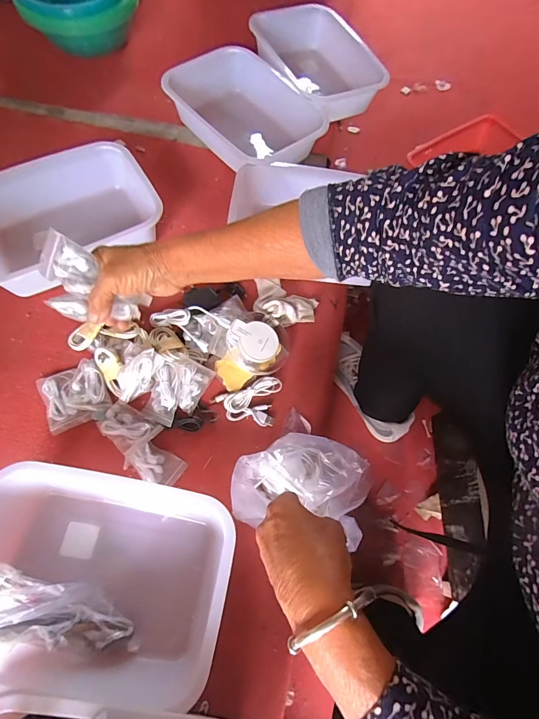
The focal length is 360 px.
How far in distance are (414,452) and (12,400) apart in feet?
2.269

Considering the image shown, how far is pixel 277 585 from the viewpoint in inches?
9.15

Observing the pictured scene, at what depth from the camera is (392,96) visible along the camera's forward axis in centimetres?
116.1

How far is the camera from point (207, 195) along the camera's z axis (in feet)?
2.291

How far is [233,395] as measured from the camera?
529 millimetres

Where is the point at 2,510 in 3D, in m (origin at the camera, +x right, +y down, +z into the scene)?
(-0.310, 0.178, 0.413)

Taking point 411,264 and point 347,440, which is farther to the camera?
point 347,440

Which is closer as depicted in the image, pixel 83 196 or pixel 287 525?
pixel 287 525

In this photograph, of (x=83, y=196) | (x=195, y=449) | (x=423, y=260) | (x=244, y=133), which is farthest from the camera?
(x=244, y=133)

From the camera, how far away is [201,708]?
14.97 inches

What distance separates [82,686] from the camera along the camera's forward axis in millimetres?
348

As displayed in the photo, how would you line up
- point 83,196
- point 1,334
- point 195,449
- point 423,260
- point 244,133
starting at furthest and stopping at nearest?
point 244,133 > point 83,196 > point 1,334 > point 195,449 > point 423,260

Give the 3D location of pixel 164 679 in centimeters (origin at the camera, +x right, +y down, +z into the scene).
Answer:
(-11.3, 34.7, 37.0)

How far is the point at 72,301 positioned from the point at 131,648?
1.308ft

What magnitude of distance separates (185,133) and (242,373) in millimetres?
535

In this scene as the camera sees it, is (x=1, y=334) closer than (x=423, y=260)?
No

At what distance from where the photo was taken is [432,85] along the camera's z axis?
1191 millimetres

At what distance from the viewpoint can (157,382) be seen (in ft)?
1.720

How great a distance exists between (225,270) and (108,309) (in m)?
0.122

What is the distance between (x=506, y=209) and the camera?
21.5cm

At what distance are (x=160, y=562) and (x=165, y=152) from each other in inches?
28.66

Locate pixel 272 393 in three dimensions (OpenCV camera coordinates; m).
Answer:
(0.005, 0.054, 0.544)

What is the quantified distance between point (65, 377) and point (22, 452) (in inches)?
4.58
